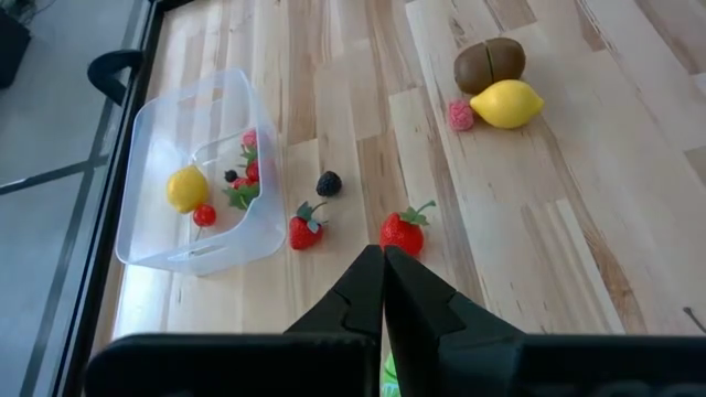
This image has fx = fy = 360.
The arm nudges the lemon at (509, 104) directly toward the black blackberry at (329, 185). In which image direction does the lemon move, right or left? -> left
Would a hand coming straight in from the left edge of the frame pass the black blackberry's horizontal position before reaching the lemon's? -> yes
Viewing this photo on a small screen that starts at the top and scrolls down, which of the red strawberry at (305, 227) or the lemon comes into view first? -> the lemon
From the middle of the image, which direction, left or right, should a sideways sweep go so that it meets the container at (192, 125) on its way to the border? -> left
